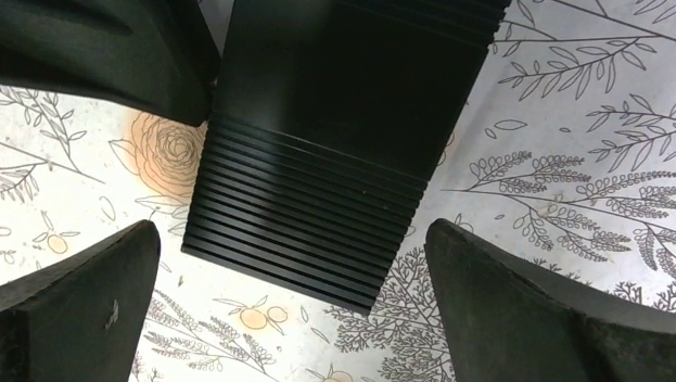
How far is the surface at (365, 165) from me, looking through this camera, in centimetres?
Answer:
roughly 13.3 cm
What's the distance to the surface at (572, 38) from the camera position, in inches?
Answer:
roughly 5.5 in
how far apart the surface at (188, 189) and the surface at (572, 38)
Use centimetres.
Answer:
roughly 13.5 cm
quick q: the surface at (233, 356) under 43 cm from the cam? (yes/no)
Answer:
yes
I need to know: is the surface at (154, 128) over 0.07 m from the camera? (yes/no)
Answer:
yes
